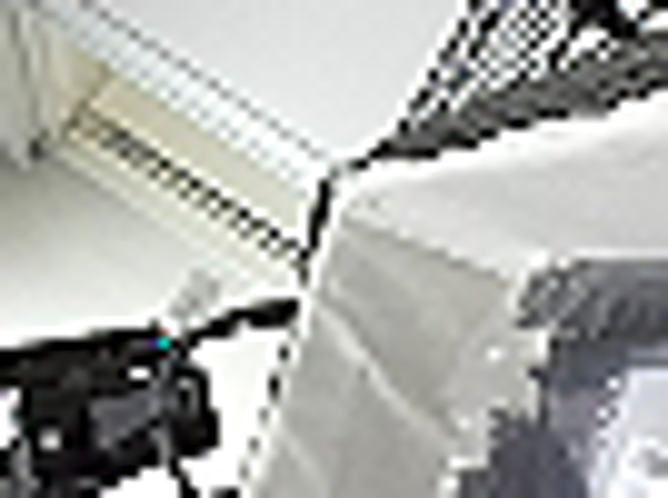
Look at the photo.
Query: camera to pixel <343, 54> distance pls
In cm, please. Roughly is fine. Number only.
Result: 123
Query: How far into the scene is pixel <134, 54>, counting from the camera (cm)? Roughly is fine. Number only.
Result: 162
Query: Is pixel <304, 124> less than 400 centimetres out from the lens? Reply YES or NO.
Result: YES
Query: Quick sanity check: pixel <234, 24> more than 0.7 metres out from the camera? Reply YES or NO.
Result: YES
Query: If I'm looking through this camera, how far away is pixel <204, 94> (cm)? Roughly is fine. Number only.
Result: 163
